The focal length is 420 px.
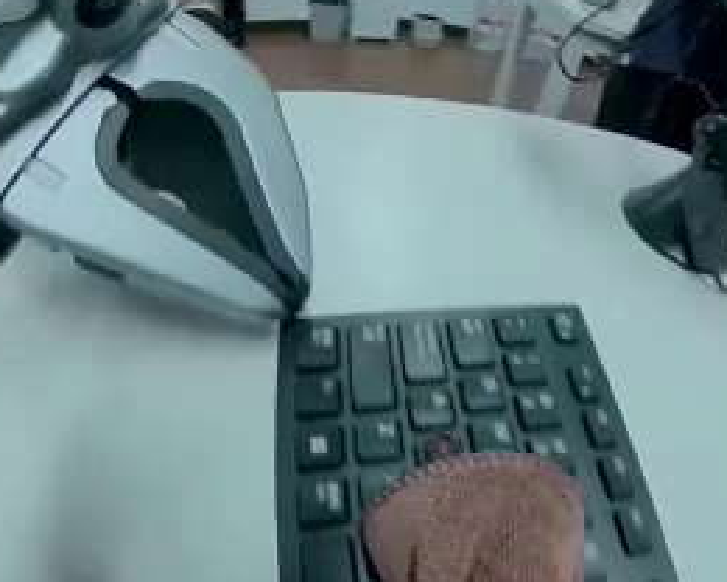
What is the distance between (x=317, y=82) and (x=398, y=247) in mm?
2368

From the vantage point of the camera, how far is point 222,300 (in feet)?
0.53

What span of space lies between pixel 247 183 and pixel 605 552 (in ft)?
0.57

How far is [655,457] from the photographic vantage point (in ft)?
0.46

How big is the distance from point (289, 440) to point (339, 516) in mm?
33

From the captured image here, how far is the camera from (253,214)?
163 mm

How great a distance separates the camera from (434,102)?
1.231ft

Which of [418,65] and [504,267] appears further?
[418,65]

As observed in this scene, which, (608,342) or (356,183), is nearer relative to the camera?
(608,342)

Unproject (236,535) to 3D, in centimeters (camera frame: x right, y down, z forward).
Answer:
(-4.7, 7.7, 12.8)

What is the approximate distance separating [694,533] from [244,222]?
21.8 cm

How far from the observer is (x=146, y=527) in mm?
131

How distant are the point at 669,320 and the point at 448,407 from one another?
0.522ft

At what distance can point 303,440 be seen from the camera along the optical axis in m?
0.13

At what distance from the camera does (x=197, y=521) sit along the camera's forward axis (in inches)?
5.19

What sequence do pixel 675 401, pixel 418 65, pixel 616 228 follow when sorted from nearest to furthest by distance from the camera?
pixel 675 401
pixel 616 228
pixel 418 65

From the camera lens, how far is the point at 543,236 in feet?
0.81

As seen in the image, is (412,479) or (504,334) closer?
(412,479)

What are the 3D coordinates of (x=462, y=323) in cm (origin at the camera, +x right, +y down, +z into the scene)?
(3.8, 1.2, 16.5)

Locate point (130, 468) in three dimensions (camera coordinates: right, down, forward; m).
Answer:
(-0.089, 0.058, 0.147)

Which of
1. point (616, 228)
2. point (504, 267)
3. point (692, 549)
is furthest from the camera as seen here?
point (616, 228)

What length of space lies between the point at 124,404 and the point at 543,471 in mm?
160

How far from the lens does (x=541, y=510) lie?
90 millimetres
